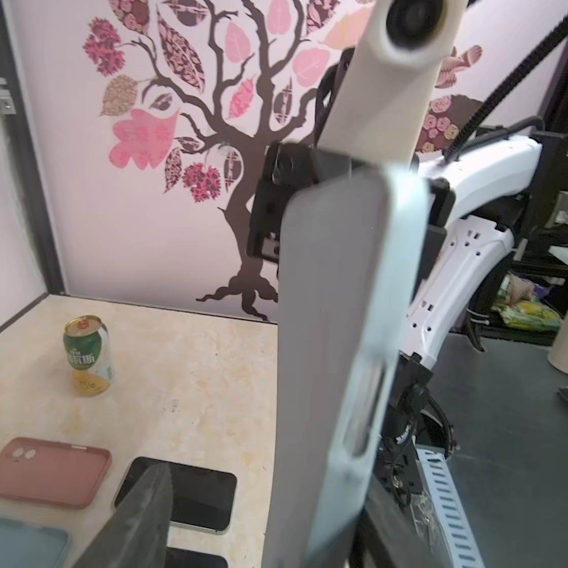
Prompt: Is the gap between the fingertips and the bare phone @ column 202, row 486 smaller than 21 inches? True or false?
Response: true

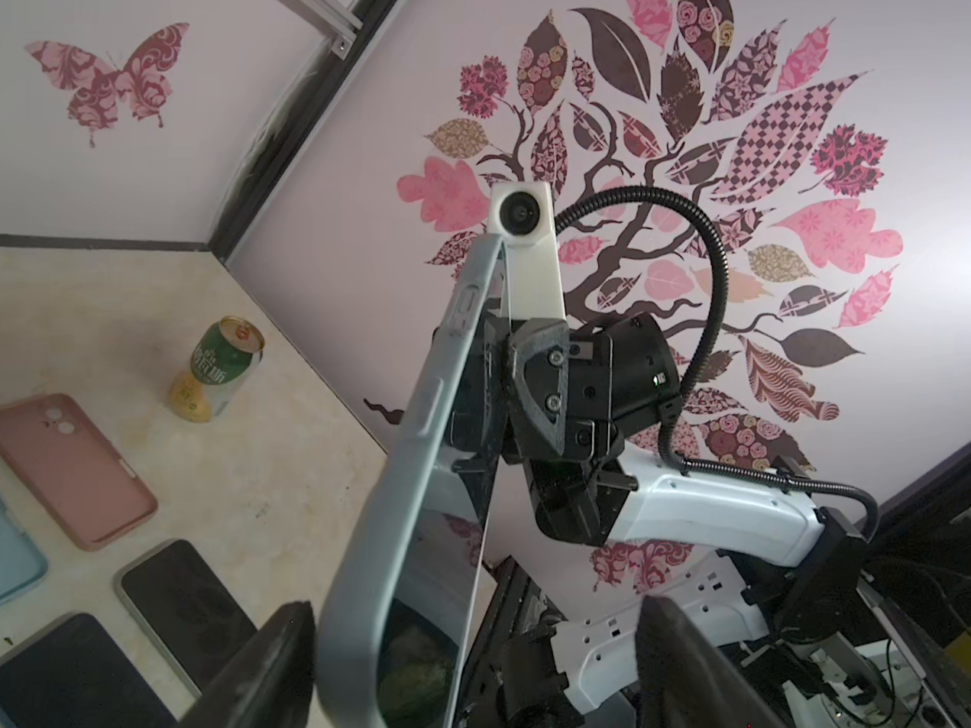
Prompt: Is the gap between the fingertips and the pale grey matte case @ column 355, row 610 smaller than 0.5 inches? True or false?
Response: false

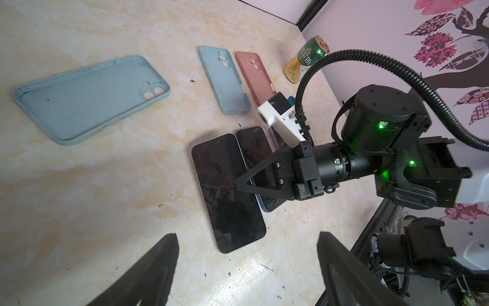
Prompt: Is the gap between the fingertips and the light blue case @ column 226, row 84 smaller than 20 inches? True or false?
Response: true

